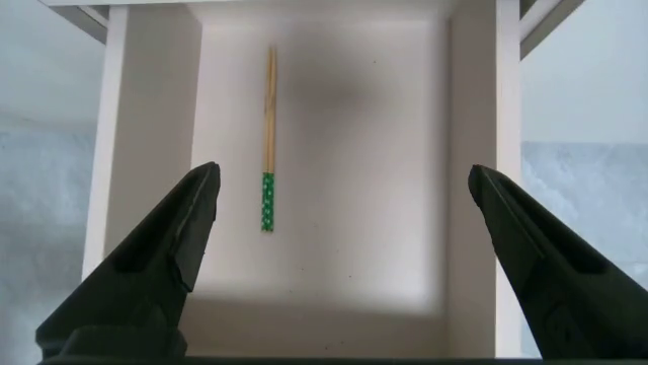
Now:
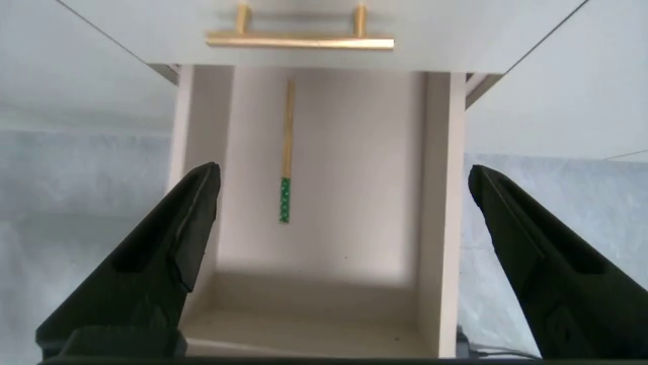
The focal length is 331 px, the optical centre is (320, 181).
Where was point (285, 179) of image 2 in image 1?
[267, 175]
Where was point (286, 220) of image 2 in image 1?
[269, 228]
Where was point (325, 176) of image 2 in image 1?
[321, 170]
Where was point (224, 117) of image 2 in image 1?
[186, 95]
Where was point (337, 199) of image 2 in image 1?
[337, 199]
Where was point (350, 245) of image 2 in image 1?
[356, 260]
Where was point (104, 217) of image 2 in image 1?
[76, 228]
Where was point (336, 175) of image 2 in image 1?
[335, 168]
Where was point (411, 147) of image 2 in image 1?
[433, 128]
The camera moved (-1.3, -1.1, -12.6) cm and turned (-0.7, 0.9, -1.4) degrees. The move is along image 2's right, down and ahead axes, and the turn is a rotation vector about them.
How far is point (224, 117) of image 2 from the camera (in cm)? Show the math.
Same point in image 1: (186, 95)
Lens distortion: small
Without the rotation = (186, 95) rotated by (0.7, -0.9, 1.4) degrees = (182, 87)
Shift in x = 182 - 224 = -42 px
Pixels from centre = 182 - 320 = -138 px
Depth = (focal length × move right - pixels from centre × move ahead) / shift = (331 × (-1.3) - (-138) × (-12.6)) / (-42) = (-430.3 - 1738.8) / (-42) = -2169.1 / (-42) = 51.6 cm
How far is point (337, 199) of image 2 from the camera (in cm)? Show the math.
Same point in image 1: (337, 199)
Lens distortion: small
Without the rotation = (337, 199) rotated by (0.7, -0.9, 1.4) degrees = (331, 195)
Shift in x = 331 - 337 = -6 px, too small to triangulate
Estimated depth ≈ 52.8 cm
